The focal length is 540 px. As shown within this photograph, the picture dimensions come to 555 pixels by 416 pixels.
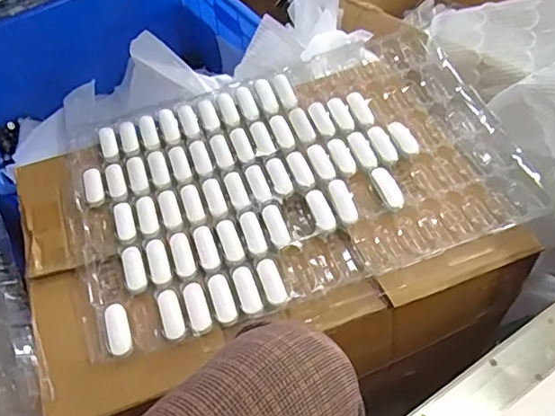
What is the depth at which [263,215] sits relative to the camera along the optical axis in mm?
700

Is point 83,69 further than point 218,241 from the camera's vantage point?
Yes

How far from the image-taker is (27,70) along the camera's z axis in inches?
48.15

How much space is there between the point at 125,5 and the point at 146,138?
2.121 feet

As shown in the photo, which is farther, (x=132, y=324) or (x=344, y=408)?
(x=132, y=324)

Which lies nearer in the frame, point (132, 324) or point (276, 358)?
point (276, 358)

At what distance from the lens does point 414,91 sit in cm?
82.0

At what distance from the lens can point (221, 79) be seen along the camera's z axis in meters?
0.893

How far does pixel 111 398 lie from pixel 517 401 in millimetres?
400

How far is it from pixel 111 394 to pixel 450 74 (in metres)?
0.652

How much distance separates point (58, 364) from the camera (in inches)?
23.95

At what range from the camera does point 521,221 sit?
2.169ft

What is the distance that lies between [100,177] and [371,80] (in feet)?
1.419

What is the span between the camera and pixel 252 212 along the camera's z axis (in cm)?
70.2

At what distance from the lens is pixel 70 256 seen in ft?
2.217

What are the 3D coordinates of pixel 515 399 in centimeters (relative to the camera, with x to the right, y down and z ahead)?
(20.7, 16.6, 47.4)

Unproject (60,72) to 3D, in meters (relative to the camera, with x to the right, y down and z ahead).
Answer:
(-0.519, -0.325, 1.266)

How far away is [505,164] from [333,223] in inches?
9.92

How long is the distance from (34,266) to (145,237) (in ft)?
0.466

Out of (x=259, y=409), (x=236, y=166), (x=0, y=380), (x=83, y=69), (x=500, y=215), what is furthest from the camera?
(x=83, y=69)

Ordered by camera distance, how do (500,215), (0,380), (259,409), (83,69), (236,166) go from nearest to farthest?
(259,409), (0,380), (500,215), (236,166), (83,69)

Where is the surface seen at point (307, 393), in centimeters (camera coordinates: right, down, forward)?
(2.1, 12.9, 37.6)

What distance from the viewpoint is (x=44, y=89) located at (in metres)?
1.263
